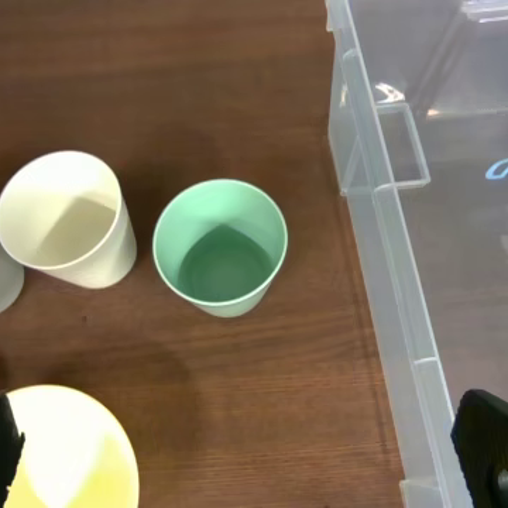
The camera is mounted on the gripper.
Prompt: left or right for the mint cup at pixel [222, 243]
Response: left

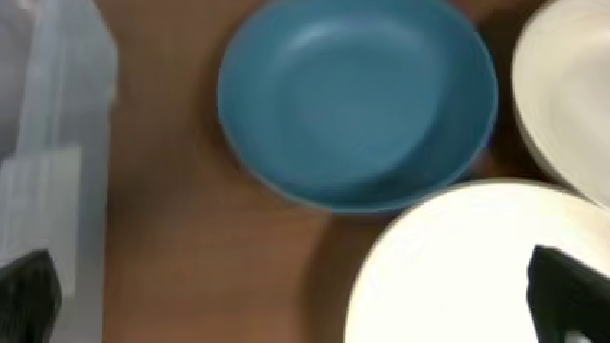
Prompt: left or right for the blue plate at pixel [358, 85]
Response: right

